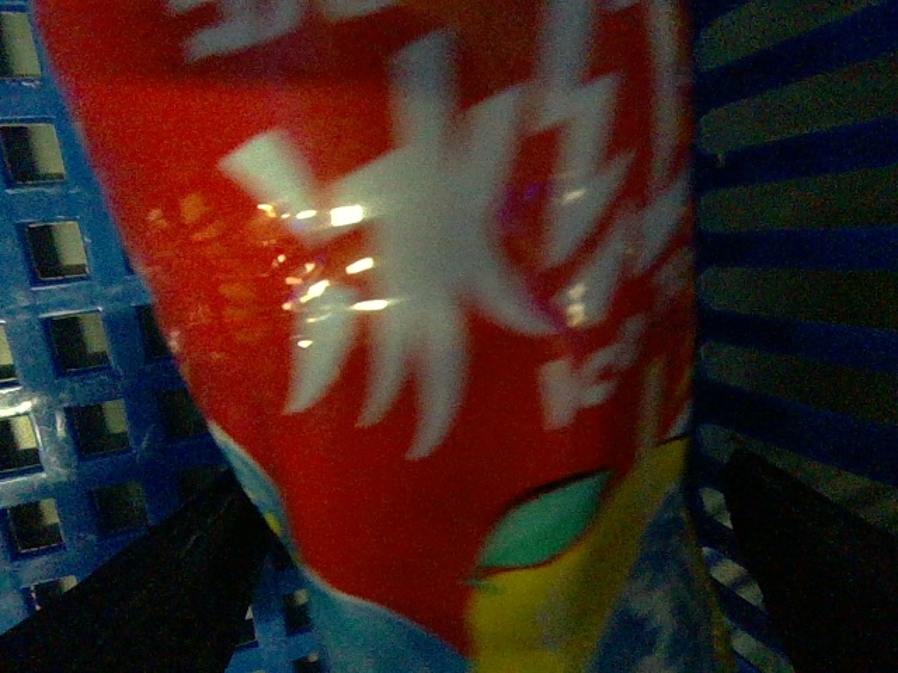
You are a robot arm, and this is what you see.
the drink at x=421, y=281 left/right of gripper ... left
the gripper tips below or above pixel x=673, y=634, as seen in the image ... above
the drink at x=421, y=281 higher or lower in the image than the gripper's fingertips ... higher
